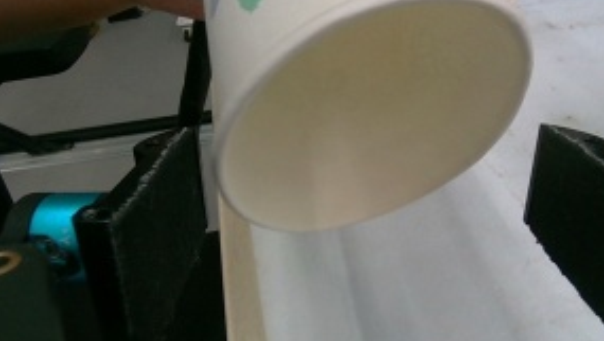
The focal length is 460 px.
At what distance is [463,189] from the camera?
24.7 cm

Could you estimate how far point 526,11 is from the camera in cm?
41.9

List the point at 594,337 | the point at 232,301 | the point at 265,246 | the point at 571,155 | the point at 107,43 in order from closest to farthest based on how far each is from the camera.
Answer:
the point at 571,155 < the point at 594,337 < the point at 232,301 < the point at 265,246 < the point at 107,43

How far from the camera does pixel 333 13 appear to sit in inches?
2.63

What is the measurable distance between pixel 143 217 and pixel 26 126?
183.4 cm

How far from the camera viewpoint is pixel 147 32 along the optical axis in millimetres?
2244

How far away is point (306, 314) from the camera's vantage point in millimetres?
201

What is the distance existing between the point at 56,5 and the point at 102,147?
4.268ft

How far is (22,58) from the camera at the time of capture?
0.367m

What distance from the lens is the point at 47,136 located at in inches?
58.59

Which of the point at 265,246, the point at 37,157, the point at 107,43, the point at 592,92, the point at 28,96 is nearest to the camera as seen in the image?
the point at 265,246

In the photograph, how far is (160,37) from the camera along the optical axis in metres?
2.181

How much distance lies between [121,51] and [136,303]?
2.223 metres

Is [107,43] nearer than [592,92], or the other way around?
[592,92]

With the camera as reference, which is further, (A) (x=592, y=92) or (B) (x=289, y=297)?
(A) (x=592, y=92)

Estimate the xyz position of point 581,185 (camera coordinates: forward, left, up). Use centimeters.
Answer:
(8.9, -5.6, -0.3)

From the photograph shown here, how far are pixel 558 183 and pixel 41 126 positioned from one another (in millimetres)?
1828

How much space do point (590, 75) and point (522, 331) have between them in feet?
0.758

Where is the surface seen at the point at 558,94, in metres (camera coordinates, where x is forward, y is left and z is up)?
(0.309, -0.178, 0.053)

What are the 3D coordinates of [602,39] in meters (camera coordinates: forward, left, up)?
(0.362, -0.246, 0.108)

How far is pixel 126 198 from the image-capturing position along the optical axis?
0.079 meters

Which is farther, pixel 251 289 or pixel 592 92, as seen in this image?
pixel 592 92

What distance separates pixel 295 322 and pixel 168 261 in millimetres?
119
